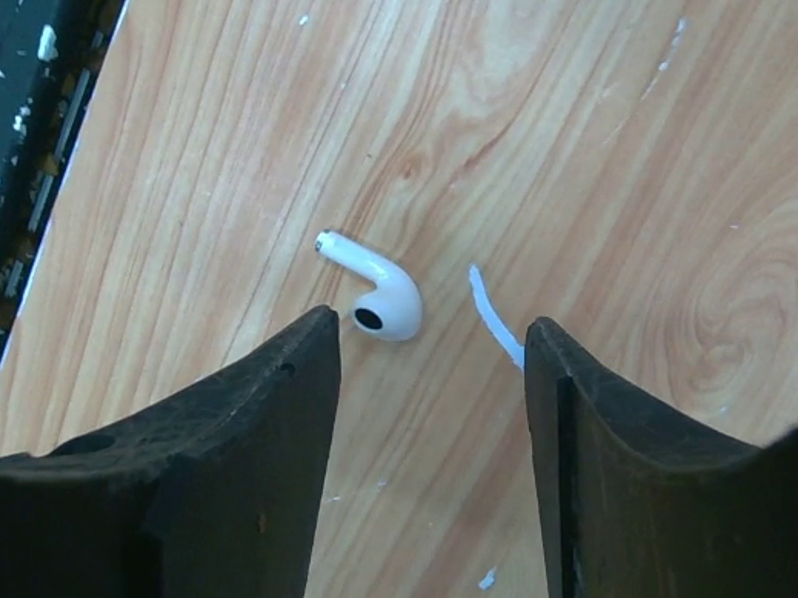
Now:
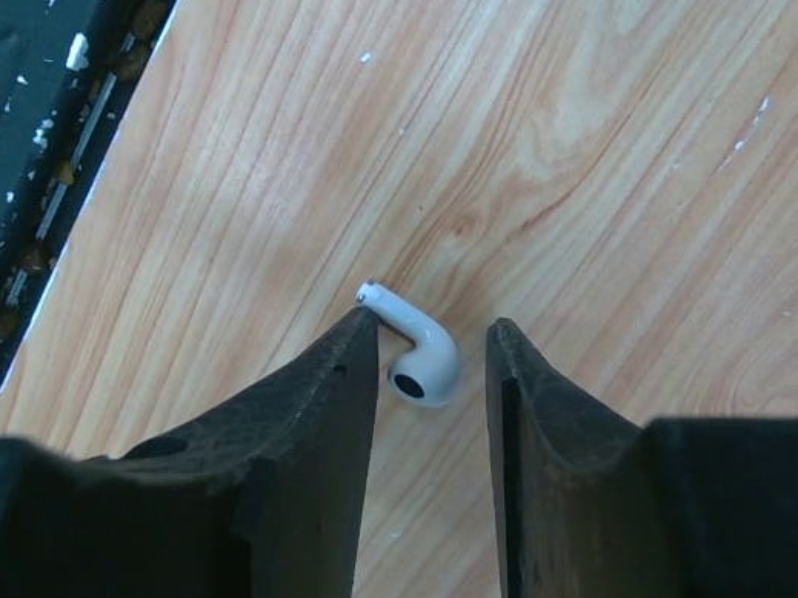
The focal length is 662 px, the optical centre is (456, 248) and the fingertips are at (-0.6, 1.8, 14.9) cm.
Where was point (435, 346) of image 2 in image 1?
[394, 285]
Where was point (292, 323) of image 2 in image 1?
[262, 277]
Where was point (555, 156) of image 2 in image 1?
[489, 93]
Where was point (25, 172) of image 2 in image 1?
[8, 158]
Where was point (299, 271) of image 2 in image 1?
[263, 226]
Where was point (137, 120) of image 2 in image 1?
[104, 98]
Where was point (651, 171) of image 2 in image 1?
[581, 99]
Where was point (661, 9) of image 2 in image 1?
out of view
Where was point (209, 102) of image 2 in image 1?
[167, 76]
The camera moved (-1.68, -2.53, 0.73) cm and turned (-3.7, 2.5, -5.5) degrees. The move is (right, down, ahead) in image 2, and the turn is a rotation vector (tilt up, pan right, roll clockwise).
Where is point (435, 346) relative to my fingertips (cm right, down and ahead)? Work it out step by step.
Match in image 1: (394, 285)
Lens distortion: small
Corrected for the turn = (394, 285) rotated by (3.7, -2.5, 5.5) degrees = (364, 235)
Disparity in y = 235 - 346 = -111 px
Pixels from centre = 235 - 248 = -13 px
Depth = (focal length × move down - pixels from centre × move ahead) / disparity = (662 × (-2.53) - (-13) × 0.73) / (-111) = (-1674.86 - (-9.49)) / (-111) = -1665.37 / (-111) = 15.0 cm
Right of the camera = (x - centre x) × depth / focal length = (435 - 456) × 15.0 / 662 = -0.5 cm
Down from the camera = (y - centre y) × depth / focal length = (346 - 248) × 15.0 / 662 = 2.2 cm
Offset = (right, down, depth) - fingertips = (-0.5, 2.2, 15.0) - (-0.6, 1.8, 14.9) = (0.1, 0.4, 0.1) cm
Between the fingers? yes
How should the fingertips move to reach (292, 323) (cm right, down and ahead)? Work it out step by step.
Match in image 1: (262, 277)
Lens distortion: small
Corrected for the turn = (262, 277) rotated by (3.7, -2.5, 5.5) degrees = (230, 214)
Disparity in y = 214 - 323 = -109 px
Pixels from centre = 214 - 248 = -34 px
Depth = (focal length × move down - pixels from centre × move ahead) / disparity = (662 × (-2.53) - (-34) × 0.73) / (-109) = (-1674.86 - (-24.82)) / (-109) = -1650.04 / (-109) = 15.1 cm
Right of the camera = (x - centre x) × depth / focal length = (292 - 456) × 15.1 / 662 = -3.7 cm
Down from the camera = (y - centre y) × depth / focal length = (323 - 248) × 15.1 / 662 = 1.7 cm
Offset = (right, down, depth) - fingertips = (-3.7, 1.7, 15.1) - (-0.6, 1.8, 14.9) = (-3.1, -0.1, 0.2) cm
Between the fingers? maybe
